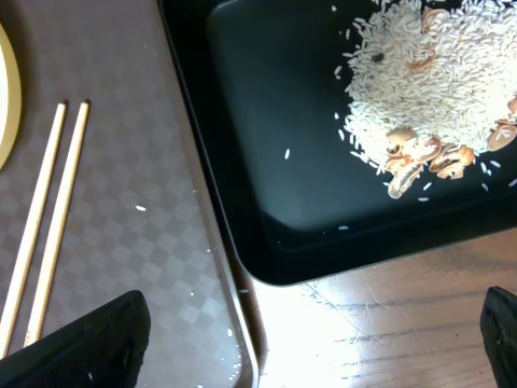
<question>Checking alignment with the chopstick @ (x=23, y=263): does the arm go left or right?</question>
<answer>Left.</answer>
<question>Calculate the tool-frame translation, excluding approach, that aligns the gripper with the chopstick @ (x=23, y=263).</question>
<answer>Left by 20.8 centimeters; down by 8.0 centimeters.</answer>
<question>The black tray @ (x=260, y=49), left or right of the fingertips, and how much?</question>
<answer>Left by 3.2 centimeters.</answer>
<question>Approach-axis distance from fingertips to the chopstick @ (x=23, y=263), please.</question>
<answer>13.4 centimeters.</answer>
